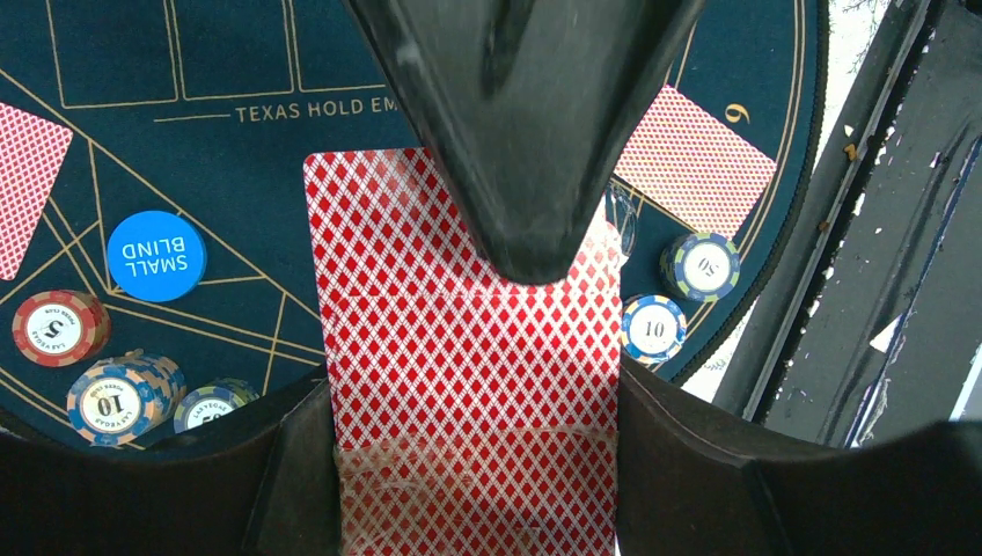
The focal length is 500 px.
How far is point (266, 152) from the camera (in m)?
0.279
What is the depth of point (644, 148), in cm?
29.9
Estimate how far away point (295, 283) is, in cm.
28.3
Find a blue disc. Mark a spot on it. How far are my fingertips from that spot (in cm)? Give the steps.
Where the fingertips would meet: pixel (486, 346), depth ≈ 14.9 cm
Blue disc: pixel (154, 249), depth ≈ 27.0 cm
Ahead = object depth - fingertip depth = 27.0 - 14.9 = 12.1 cm
Right of the fingertips ≈ -18.3 cm
Down from the fingertips ≈ -3.7 cm
Total distance = √(ahead² + right² + down²) = √(12.1² + (-18.3)² + (-3.7)²) = 22.2 cm
